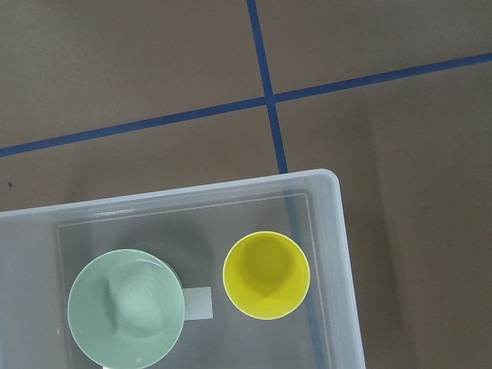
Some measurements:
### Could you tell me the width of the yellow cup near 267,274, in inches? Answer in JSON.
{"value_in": 3.0}

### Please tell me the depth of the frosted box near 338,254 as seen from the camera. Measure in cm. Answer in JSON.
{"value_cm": 31.7}

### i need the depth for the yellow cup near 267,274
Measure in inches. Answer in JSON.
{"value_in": 15.2}

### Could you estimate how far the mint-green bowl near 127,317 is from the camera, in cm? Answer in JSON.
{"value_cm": 39.0}

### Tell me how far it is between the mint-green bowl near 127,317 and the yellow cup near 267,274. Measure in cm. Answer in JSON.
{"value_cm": 16.0}

